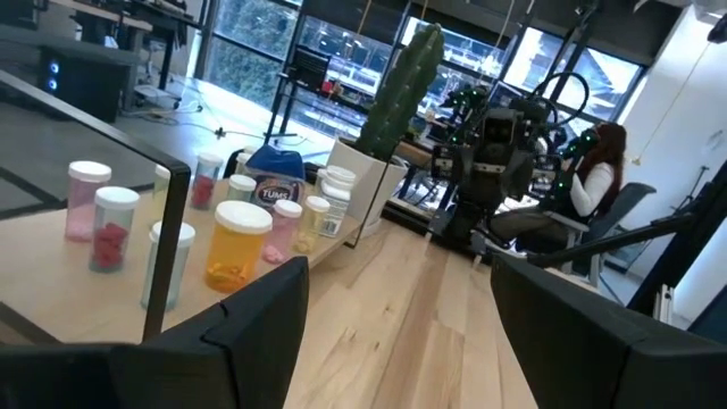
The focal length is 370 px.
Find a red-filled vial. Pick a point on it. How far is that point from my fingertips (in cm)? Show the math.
Where the fingertips would meet: at (401, 272), depth ≈ 11.0 cm
Red-filled vial: at (208, 159), depth ≈ 40.7 cm
Ahead = object depth - fingertip depth = 40.7 - 11.0 = 29.7 cm
Right of the fingertips ≈ -18.6 cm
Down from the fingertips ≈ -7.3 cm
Distance = √(ahead² + right² + down²) = √(29.7² + (-18.6)² + (-7.3)²) = 35.8 cm
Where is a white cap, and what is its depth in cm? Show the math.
Location: (243, 217)
Opposite edges: (216, 212), (271, 223)
Span in pixels = √((271 - 216)² + (223 - 212)²) = 56 px
Physical span ≈ 4.3 cm
Distance from the camera = focal length · physical span / span in pixels = 370 · 4.3 / 56 = 28.4 cm
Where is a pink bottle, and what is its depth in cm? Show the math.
Location: (89, 174)
Opposite edges: (85, 241), (90, 161)
Span in pixels = √((90 - 85)² + (241 - 161)²) = 80 px
Physical span ≈ 6.6 cm
Distance from the camera = focal length · physical span / span in pixels = 370 · 6.6 / 80 = 30.5 cm
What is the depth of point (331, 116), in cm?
444.2
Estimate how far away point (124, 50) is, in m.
3.219
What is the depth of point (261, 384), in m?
0.071
